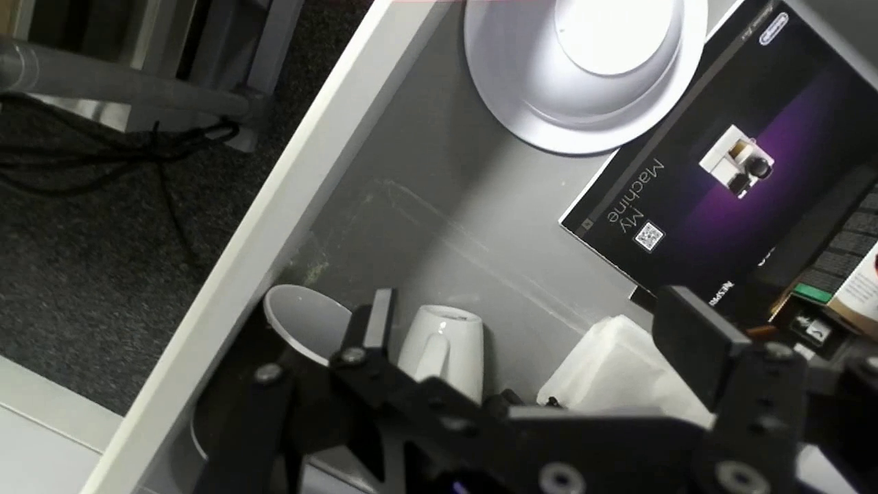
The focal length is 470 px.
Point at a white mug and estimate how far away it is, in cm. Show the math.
Position in the image: (443, 345)
Edges: (407, 333), (483, 361)
Span in the image = √((483 − 407)² + (361 − 333)²) = 81 px
Physical span ≈ 5.6 cm
Distance from the camera = focal length × physical span / span in the image = 470 × 5.6 / 81 = 32.5 cm
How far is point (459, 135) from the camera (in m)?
0.334
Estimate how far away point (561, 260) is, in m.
0.360
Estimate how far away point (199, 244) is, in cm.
105.7
